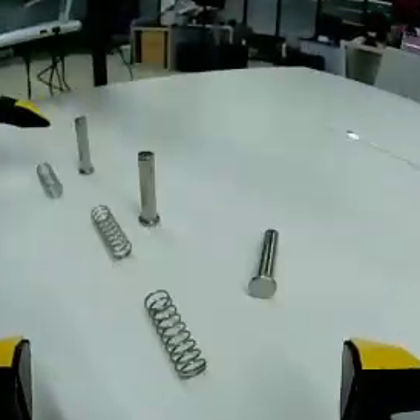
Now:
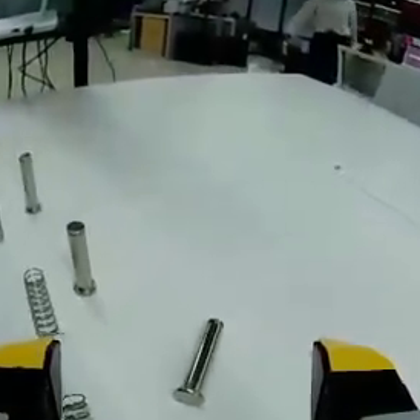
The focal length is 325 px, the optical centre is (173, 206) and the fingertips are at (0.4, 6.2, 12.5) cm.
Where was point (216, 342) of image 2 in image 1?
[276, 244]
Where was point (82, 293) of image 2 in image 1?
[147, 224]
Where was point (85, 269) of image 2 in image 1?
[152, 195]
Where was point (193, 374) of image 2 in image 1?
[263, 267]
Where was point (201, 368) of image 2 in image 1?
[268, 262]
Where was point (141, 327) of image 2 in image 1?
[206, 243]
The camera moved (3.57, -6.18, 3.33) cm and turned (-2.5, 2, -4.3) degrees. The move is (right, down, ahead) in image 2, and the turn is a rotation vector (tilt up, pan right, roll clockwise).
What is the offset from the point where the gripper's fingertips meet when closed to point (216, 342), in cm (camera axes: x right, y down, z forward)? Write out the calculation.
In image 1: (276, 244)
Lens distortion: large, but it mostly cancels out here
Without the rotation = (276, 244) rotated by (2.5, -2, 4.3) degrees = (261, 236)
Shift in y = 236 - 342 = -106 px
Pixels from centre = 236 - 206 = 30 px
Depth = (focal length * move down - pixels from centre * move ahead) / shift = (325 * (-6.18) - 30 * 3.33) / (-106) = (-2008.5 - 99.9) / (-106) = -2108.4 / (-106) = 19.9 cm
Right of the camera ≈ 2.8 cm
Down from the camera ≈ 8.9 cm
From the fingertips = (right, down, depth) - fingertips = (2.8, 8.9, 19.9) - (0.4, 6.2, 12.5) = (2.4, 2.7, 7.4) cm
Would closing now pinch that exact spot? no
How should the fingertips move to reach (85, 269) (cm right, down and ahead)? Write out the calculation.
In image 1: (152, 195)
Lens distortion: small
Without the rotation = (152, 195) rotated by (2.5, -2, 4.3) degrees = (142, 179)
Shift in y = 179 - 269 = -90 px
Pixels from centre = 179 - 206 = -27 px
Depth = (focal length * move down - pixels from centre * move ahead) / shift = (325 * (-6.18) - (-27) * 3.33) / (-90) = (-2008.5 - (-89.91)) / (-90) = -1918.59 / (-90) = 21.3 cm
Right of the camera ≈ -6.1 cm
Down from the camera ≈ 4.3 cm
From the fingertips = (right, down, depth) - fingertips = (-6.1, 4.3, 21.3) - (0.4, 6.2, 12.5) = (-6.5, -1.9, 8.8) cm
Would closing now pinch that exact spot? no
